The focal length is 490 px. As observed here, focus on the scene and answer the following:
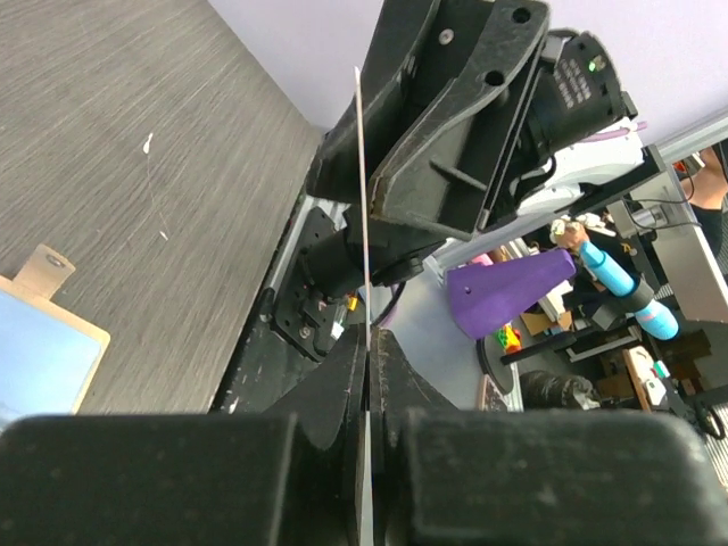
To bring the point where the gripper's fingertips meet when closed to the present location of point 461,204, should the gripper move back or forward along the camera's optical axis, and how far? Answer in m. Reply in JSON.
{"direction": "forward", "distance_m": 0.052}

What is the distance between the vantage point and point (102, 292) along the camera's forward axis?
32.9 cm

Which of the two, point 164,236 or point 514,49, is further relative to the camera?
point 164,236

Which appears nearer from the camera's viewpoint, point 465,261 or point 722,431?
point 465,261

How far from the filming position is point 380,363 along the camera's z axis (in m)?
0.107

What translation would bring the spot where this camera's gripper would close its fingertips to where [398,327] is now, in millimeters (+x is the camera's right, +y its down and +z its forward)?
(46, 53, 499)

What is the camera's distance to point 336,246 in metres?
0.495

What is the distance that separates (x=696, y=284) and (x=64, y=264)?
1046 millimetres

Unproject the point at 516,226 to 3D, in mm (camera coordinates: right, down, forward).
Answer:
(246, -74, 784)

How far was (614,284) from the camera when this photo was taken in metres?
0.693

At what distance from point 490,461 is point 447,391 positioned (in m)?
0.678

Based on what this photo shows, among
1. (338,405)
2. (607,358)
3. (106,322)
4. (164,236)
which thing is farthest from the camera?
(607,358)

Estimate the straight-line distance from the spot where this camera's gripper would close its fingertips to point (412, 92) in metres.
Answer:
0.110

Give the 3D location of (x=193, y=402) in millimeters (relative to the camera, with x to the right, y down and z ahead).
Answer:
(-120, 92, 350)

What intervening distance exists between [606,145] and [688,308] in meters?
0.732

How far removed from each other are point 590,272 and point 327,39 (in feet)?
1.595

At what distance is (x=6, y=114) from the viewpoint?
326 mm

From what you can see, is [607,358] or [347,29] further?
[607,358]

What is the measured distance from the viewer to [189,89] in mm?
503

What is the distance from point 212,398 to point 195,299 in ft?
0.260

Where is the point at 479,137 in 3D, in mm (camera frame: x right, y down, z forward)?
(48, -56, 201)

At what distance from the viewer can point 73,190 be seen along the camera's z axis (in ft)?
1.126

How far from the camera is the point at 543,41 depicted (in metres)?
0.194

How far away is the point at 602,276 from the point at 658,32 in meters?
0.320

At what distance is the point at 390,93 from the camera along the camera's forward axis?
18.9 centimetres

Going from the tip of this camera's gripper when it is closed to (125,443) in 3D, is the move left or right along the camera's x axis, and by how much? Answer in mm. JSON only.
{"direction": "left", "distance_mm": 16}

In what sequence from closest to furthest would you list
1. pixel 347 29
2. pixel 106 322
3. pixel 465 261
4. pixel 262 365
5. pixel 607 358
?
pixel 106 322, pixel 262 365, pixel 347 29, pixel 465 261, pixel 607 358
